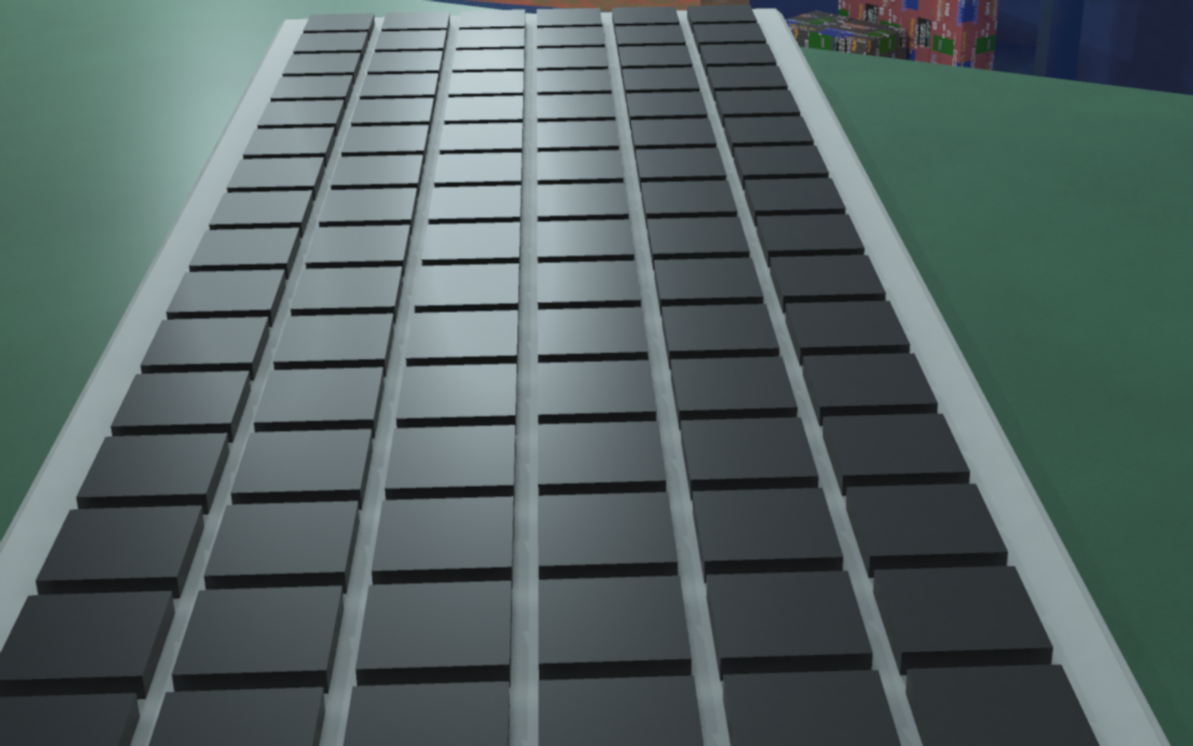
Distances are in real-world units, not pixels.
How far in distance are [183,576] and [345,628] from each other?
0.072 feet

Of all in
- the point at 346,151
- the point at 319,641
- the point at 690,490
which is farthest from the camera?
the point at 346,151

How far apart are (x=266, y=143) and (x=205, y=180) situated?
1.7 centimetres

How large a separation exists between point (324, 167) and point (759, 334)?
117mm

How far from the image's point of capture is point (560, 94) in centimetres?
36.7

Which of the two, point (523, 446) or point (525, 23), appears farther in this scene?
point (525, 23)

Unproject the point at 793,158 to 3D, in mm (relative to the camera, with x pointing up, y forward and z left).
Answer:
(40, 323, -37)

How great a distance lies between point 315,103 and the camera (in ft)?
1.183

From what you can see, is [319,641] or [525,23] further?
[525,23]

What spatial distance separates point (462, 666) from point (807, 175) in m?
0.163

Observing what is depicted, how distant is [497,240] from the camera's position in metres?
0.288

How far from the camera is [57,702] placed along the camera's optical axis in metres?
0.173

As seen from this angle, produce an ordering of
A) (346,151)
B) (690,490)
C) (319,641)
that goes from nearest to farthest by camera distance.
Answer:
(319,641)
(690,490)
(346,151)

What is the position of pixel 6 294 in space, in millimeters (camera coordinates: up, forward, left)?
(14, 314, 108)

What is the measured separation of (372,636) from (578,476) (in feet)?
0.133

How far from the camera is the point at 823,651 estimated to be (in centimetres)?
17.9

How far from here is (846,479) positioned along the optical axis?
8.40 inches

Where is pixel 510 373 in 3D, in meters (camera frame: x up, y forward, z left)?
(0.000, 0.241, 0.012)

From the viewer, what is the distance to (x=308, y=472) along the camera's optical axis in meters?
0.216

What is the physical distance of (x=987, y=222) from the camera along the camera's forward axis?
0.339 m

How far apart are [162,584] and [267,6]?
34.6 cm

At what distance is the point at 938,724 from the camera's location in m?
0.168

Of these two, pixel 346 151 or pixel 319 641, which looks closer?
pixel 319 641
